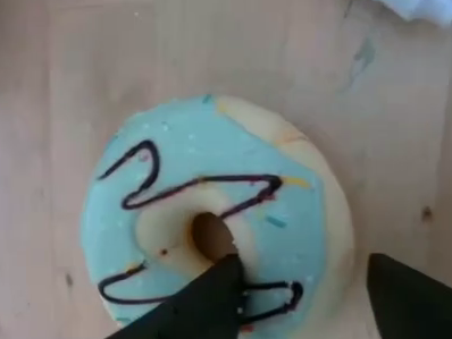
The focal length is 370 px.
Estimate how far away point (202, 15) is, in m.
0.117
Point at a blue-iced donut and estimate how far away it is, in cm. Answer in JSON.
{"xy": [207, 154], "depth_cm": 9.3}
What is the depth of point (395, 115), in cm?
10.4
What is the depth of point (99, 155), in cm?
13.6
